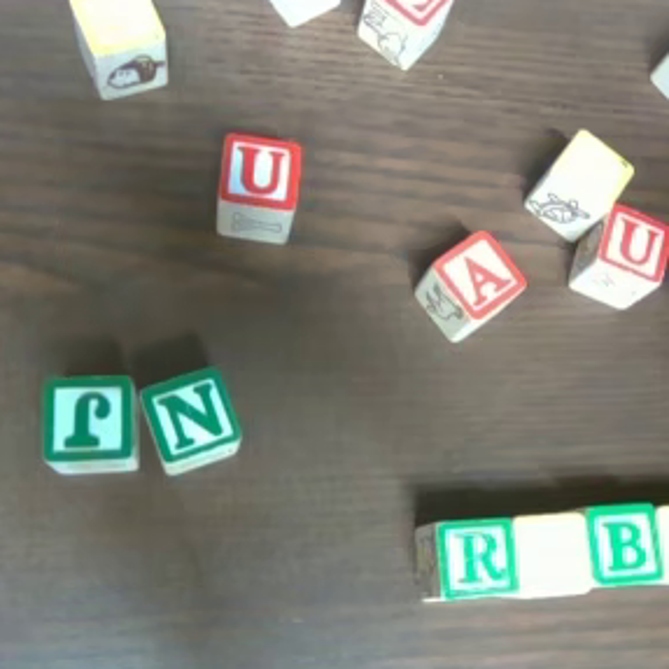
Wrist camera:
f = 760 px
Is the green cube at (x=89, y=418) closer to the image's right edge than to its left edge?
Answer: no
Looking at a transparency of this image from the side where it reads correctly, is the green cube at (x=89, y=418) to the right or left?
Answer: left
